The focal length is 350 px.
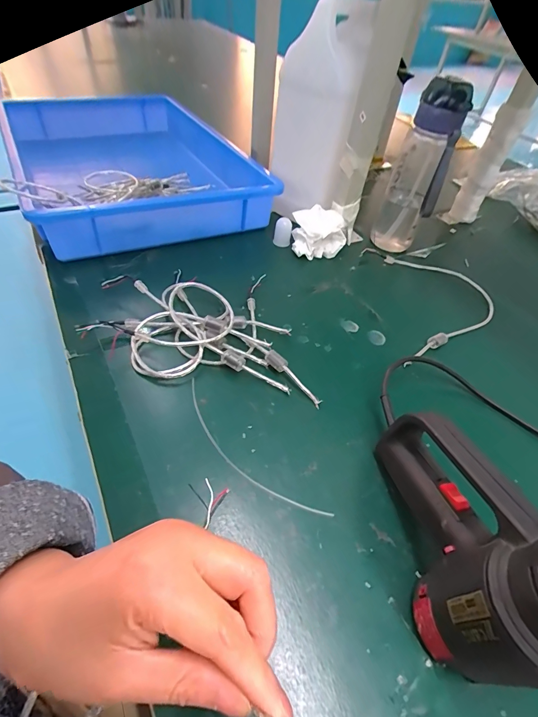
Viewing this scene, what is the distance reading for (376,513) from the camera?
1.044 feet

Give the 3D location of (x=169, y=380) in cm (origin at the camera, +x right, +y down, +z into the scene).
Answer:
(-11.0, 2.4, 38.4)

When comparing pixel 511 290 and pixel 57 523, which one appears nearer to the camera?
pixel 57 523

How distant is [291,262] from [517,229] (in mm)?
510

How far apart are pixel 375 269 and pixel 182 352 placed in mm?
361

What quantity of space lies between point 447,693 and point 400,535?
10.1cm

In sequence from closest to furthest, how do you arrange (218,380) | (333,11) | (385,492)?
(385,492) → (218,380) → (333,11)

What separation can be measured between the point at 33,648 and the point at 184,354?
0.290 m

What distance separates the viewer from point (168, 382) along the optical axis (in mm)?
385

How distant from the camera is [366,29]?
0.463m

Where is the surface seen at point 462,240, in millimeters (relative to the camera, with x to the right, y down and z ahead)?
(373, -227, 669)

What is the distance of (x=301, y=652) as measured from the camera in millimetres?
249

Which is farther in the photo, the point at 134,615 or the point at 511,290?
the point at 511,290

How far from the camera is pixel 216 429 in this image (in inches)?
13.86

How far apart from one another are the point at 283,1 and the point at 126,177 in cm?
39.2

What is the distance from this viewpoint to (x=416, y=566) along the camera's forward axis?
0.292m

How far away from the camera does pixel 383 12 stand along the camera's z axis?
1.358 feet

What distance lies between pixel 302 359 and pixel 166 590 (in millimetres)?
311

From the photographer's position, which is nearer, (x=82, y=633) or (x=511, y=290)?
(x=82, y=633)

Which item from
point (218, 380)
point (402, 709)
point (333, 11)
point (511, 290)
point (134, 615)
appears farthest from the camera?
point (511, 290)

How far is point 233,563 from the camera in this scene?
153 mm

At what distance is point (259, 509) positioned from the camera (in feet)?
1.012

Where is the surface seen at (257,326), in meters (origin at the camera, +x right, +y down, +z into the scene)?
(-0.014, -0.040, 0.442)
